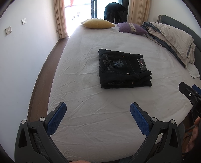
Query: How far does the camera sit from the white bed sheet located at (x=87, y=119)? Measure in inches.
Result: Roughly 9.3in from the viewpoint.
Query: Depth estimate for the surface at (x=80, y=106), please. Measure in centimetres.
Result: 26.3cm or so.
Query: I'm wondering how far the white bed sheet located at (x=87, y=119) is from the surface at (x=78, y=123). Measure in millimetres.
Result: Estimated: 37mm.
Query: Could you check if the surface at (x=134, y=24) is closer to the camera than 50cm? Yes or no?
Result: No
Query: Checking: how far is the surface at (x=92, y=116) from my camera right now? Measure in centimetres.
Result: It's roughly 24.4cm from the lens.
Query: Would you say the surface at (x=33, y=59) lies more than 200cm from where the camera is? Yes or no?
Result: No
